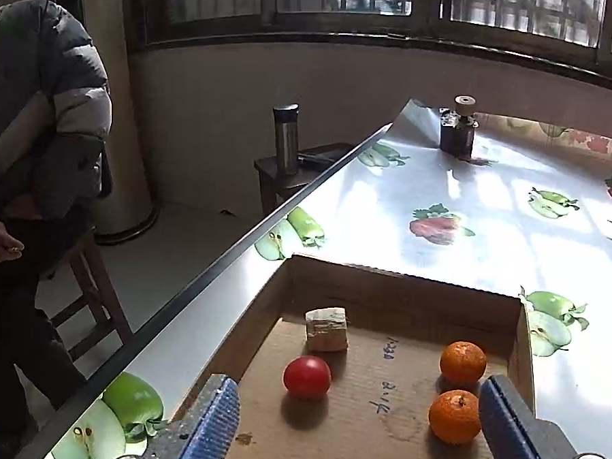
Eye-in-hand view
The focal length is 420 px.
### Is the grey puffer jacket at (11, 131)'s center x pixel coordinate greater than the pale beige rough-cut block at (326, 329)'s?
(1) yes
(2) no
2

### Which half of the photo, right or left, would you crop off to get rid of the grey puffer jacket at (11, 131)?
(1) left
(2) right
1

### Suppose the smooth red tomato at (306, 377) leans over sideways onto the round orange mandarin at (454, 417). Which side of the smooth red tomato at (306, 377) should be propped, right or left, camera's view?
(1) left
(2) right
2

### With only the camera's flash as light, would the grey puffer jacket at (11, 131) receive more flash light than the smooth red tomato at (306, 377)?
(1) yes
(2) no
2

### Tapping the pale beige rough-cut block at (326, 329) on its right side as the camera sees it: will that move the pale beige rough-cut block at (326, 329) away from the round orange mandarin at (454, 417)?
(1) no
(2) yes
2

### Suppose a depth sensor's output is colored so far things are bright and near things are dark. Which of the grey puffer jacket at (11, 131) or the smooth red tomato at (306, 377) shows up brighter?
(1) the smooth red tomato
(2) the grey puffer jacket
2

